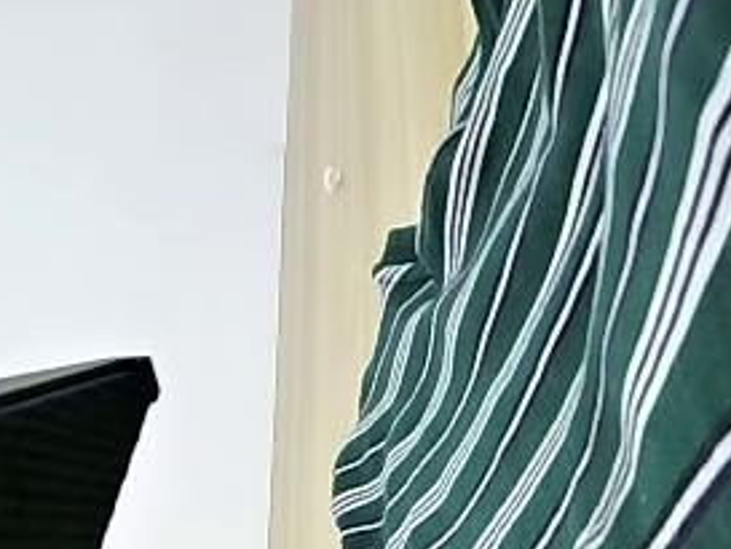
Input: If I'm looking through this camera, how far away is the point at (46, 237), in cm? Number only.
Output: 76
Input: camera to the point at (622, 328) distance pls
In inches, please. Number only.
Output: 5
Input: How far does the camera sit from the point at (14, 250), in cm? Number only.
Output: 75
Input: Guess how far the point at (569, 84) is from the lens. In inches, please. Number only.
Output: 8
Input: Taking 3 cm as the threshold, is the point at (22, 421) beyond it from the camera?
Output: Yep
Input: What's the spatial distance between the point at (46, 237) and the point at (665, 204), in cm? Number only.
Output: 71
